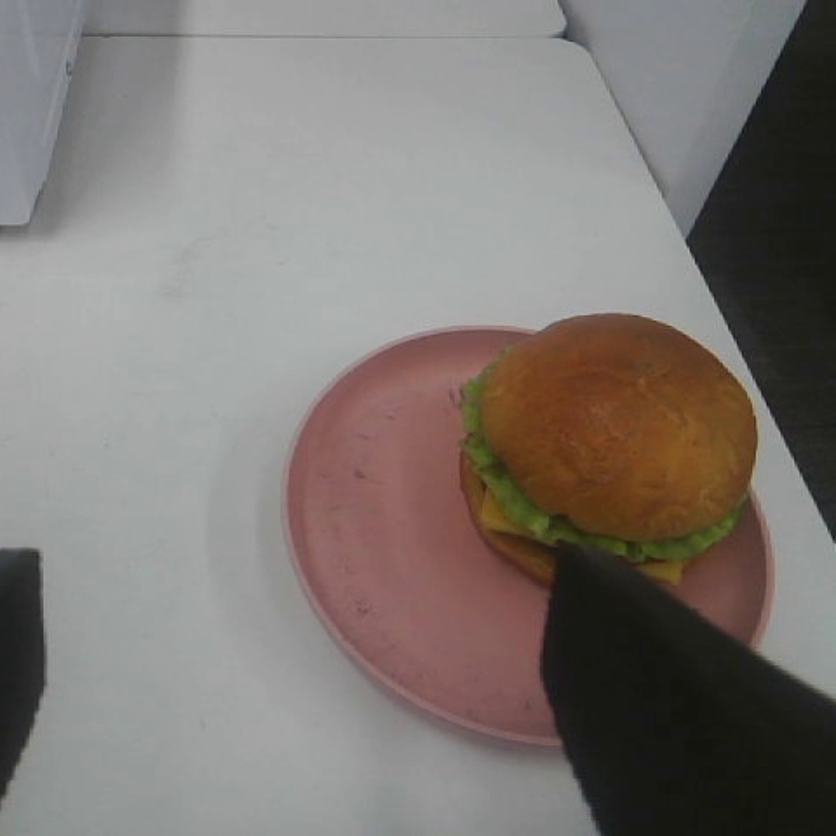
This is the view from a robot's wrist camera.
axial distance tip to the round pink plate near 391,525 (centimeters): 24
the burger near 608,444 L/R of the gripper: right
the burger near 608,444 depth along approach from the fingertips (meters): 0.18
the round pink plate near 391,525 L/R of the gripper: right
